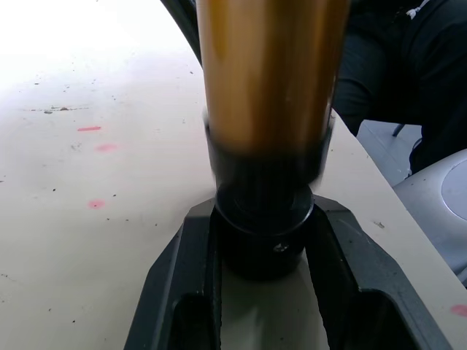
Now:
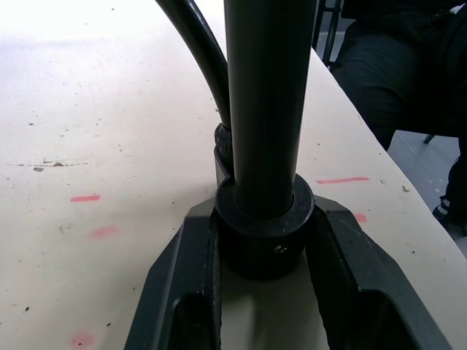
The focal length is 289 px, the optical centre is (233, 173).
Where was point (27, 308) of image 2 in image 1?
[53, 190]
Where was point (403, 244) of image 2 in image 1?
[329, 149]
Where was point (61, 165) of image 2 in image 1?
[67, 109]
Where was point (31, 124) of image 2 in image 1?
[36, 84]
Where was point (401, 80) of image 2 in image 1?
[365, 73]
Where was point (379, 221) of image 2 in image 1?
hidden
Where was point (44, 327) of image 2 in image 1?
[68, 199]
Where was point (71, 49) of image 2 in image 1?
[64, 30]
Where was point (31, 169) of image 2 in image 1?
[42, 112]
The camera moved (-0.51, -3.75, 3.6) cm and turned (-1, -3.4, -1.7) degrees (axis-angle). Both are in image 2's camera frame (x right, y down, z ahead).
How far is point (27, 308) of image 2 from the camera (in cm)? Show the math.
In image 1: (53, 190)
Lens distortion: small
With the camera's turn undone = (53, 190) rotated by (1, 3.4, 1.7) degrees = (76, 180)
Disparity in y = 180 - 308 = -128 px
Pixels from centre = 180 - 173 = 7 px
Depth = (focal length * move down - pixels from centre * move ahead) / disparity = (289 * (-3.75) - 7 * 3.6) / (-128) = (-1083.75 - 25.2) / (-128) = -1108.95 / (-128) = 8.7 cm
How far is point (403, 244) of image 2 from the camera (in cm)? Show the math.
In image 1: (329, 149)
Lens distortion: small
With the camera's turn undone = (329, 149) rotated by (1, 3.4, 1.7) degrees = (349, 147)
Disparity in y = 147 - 244 = -97 px
Pixels from centre = 147 - 173 = -26 px
Depth = (focal length * move down - pixels from centre * move ahead) / disparity = (289 * (-3.75) - (-26) * 3.6) / (-97) = (-1083.75 - (-93.6)) / (-97) = -990.15 / (-97) = 10.2 cm
